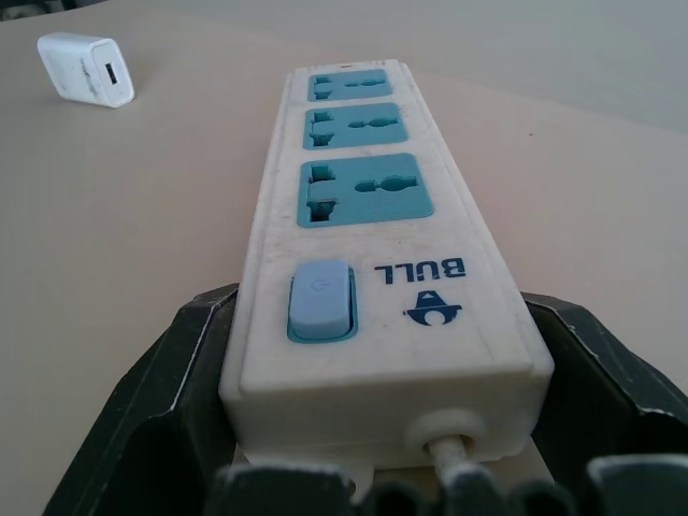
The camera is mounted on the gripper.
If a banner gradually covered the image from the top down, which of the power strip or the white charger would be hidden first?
The white charger
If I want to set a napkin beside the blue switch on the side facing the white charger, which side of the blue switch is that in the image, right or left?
Left
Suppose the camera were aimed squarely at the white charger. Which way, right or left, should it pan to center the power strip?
Right
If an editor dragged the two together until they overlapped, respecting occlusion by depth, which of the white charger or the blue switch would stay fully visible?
The blue switch
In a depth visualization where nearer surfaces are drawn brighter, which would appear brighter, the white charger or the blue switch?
The blue switch
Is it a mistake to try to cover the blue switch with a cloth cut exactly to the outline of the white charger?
No
